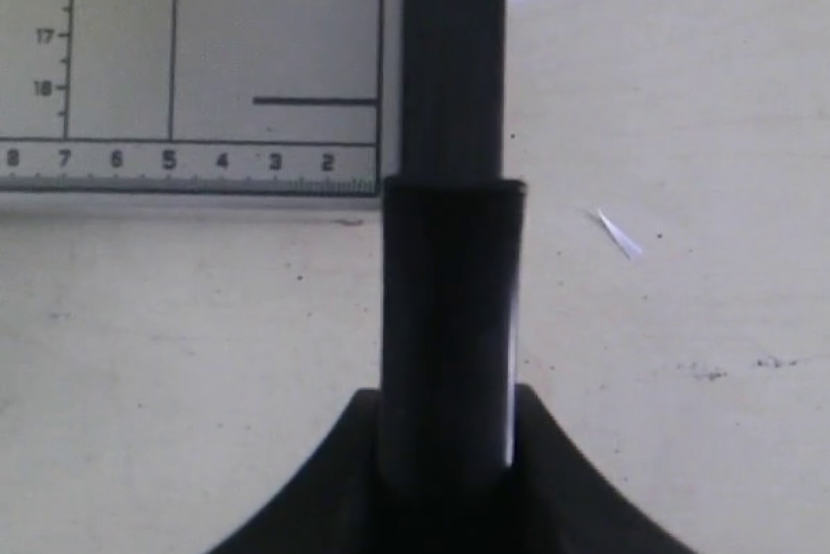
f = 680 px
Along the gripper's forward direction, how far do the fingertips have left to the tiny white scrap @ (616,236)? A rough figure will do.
Roughly 5 centimetres ahead of the tips.
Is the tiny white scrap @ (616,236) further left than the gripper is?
no
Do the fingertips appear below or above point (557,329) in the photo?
The fingertips appear below point (557,329) in the photo.
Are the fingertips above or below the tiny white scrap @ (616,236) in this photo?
In the photo, the fingertips are below the tiny white scrap @ (616,236).
